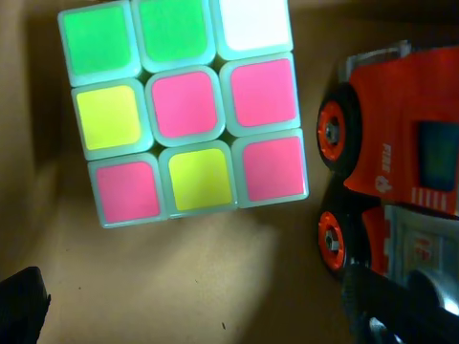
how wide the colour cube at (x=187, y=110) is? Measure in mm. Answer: 20
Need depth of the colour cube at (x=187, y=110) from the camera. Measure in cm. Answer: 8.3
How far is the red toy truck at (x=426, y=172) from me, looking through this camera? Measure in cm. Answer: 9.3
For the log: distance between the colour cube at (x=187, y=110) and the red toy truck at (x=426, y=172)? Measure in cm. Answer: 7.4
